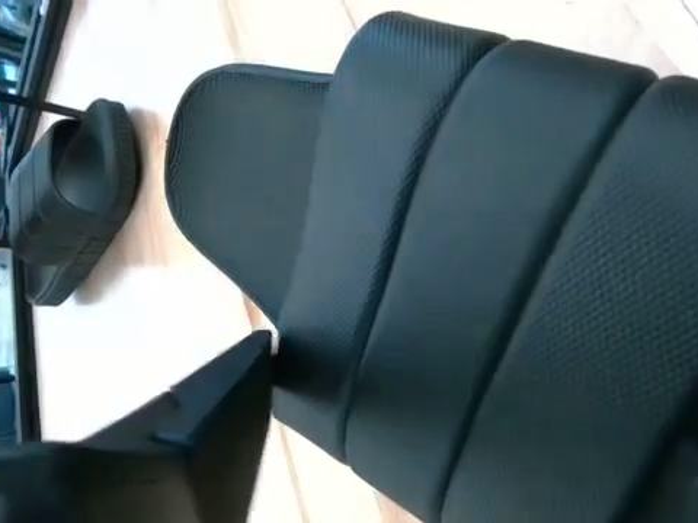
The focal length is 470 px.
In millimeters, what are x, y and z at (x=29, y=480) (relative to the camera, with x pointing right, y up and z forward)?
(-24, -16, 35)

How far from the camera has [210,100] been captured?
0.18 meters

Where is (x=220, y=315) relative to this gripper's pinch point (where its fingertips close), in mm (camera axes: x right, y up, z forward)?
(-76, -7, 124)

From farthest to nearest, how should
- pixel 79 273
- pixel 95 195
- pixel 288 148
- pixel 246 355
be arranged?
pixel 79 273
pixel 95 195
pixel 288 148
pixel 246 355

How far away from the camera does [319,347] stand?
0.09 metres

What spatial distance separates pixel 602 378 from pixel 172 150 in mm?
192

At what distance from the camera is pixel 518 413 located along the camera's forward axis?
0.07 metres

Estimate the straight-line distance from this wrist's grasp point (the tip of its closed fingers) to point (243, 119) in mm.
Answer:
107

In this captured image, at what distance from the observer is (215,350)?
236 millimetres

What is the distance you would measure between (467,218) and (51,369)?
51.9 cm

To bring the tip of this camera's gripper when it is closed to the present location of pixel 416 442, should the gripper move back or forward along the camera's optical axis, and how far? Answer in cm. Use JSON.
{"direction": "back", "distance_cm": 3.1}

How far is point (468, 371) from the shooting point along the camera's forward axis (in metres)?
0.07

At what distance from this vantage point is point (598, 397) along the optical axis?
0.197 ft

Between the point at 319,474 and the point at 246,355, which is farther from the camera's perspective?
the point at 319,474

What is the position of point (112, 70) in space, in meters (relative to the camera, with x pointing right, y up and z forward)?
(-0.183, 0.148, 0.368)

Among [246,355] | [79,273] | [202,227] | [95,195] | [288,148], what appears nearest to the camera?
[246,355]

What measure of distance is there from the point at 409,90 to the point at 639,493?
66mm

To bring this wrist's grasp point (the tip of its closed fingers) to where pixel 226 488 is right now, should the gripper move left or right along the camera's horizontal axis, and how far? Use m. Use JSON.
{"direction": "left", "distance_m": 0.032}

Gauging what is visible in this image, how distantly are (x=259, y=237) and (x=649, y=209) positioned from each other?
0.419 feet

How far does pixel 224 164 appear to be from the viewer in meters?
0.18

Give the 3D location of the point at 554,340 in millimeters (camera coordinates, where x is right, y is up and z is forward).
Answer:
(28, -11, 63)

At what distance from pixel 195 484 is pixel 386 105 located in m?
0.06

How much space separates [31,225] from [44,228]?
10 mm

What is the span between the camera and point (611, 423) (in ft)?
0.20

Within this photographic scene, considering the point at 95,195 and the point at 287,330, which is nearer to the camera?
the point at 287,330

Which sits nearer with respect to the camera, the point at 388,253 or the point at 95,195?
the point at 388,253

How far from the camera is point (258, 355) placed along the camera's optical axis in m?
0.09
